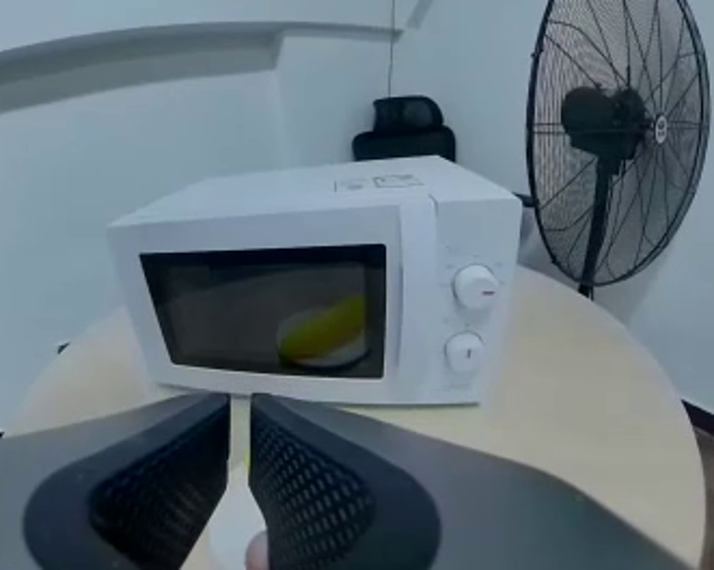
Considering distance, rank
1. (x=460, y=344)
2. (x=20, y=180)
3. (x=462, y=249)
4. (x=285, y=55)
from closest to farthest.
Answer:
(x=462, y=249), (x=460, y=344), (x=20, y=180), (x=285, y=55)

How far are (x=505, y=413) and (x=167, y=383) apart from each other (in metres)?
0.441

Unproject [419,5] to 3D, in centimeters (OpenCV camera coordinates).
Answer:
(39.4, -127.8, 127.5)

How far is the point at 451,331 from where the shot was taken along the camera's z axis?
1.124ft

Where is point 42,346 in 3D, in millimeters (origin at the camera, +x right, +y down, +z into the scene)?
(-1163, 290, 862)

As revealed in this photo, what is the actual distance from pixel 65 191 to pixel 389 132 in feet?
4.330

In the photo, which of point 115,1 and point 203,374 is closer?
point 203,374

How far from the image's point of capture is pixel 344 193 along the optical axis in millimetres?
323

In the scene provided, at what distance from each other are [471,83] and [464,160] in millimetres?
347

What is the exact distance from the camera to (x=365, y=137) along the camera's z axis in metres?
1.352

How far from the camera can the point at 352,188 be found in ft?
1.124

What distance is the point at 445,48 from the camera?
4.317ft

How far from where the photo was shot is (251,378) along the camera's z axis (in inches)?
15.35

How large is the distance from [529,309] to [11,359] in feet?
5.308

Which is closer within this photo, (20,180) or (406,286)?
(406,286)

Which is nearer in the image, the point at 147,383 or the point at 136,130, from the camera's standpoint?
the point at 147,383

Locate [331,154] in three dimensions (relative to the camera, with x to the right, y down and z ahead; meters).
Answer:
(-0.092, -0.566, 1.363)

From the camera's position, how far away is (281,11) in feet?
3.096

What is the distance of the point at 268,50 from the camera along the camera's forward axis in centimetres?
109.4

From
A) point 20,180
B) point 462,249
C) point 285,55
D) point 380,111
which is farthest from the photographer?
point 380,111

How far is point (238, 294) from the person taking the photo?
1.098ft

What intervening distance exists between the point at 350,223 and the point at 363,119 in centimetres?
129.5

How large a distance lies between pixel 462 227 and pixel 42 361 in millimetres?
1460
